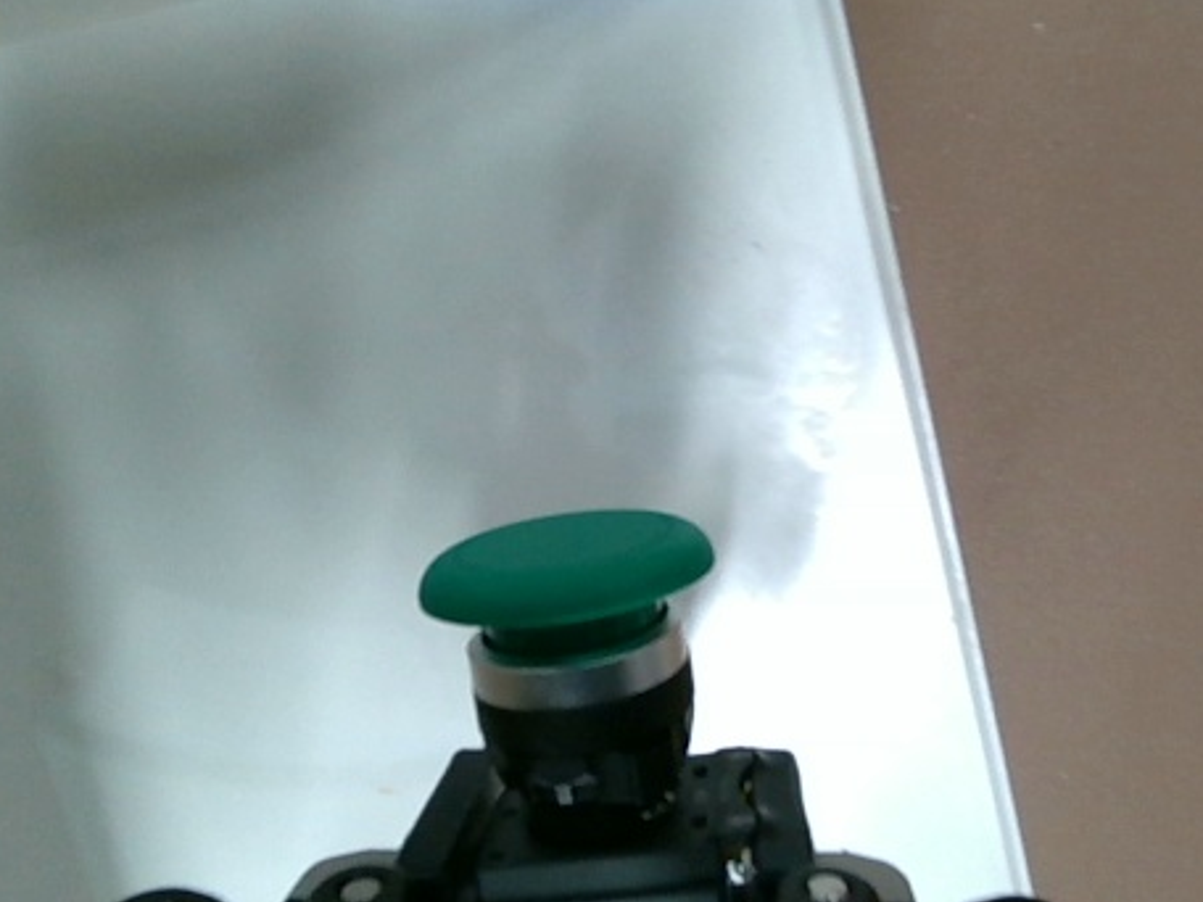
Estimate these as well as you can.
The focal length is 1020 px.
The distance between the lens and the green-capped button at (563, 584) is 0.131 m.
